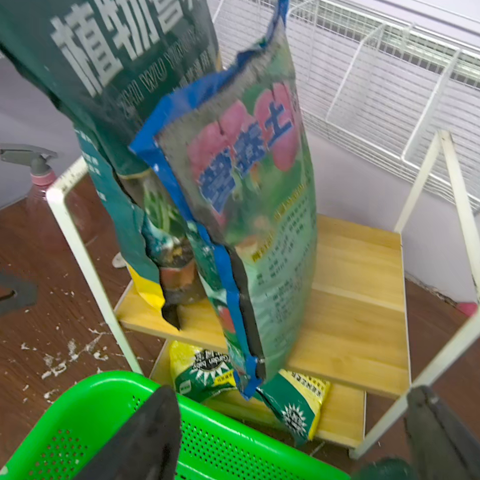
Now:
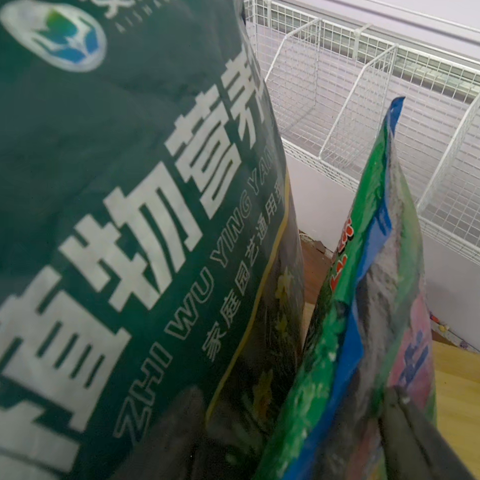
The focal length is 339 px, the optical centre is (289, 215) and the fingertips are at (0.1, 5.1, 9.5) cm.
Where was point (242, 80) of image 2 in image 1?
out of view
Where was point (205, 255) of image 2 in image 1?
[161, 52]
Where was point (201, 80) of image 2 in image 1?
out of view
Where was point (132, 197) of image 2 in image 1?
out of view
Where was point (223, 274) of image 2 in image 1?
[172, 72]
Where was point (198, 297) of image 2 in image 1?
[157, 75]
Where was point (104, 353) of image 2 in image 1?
[115, 65]
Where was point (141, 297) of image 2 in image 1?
[128, 50]
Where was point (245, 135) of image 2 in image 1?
out of view
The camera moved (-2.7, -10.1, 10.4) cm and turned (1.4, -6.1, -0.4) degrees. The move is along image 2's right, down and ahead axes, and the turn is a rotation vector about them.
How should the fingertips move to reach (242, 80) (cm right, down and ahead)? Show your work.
In image 1: out of view, so can't triangulate
Depth by eye ≈ 13.3 cm
Right of the camera ≈ -1.9 cm
Down from the camera ≈ -5.0 cm
From the fingertips = (right, down, depth) − fingertips = (-1.9, -5.0, 13.3) − (0.1, 5.1, 9.5) = (-2.0, -10.1, 3.8) cm
Would closing now pinch that exact spot? no
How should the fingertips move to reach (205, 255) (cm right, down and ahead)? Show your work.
In image 1: (161, 52)
Lens distortion: small, but non-square pixels can throw off triangulation
Depth by eye ≈ 11.4 cm
Right of the camera = (x − centre x) × depth ÷ focal length = (205 − 289) × 11.4 ÷ 339 = -2.8 cm
Down from the camera = (y − centre y) × depth ÷ focal length = (255 − 215) × 11.4 ÷ 339 = 1.3 cm
From the fingertips = (right, down, depth) − fingertips = (-2.8, 1.3, 11.4) − (0.1, 5.1, 9.5) = (-2.9, -3.8, 1.9) cm
Would closing now pinch that exact spot? no
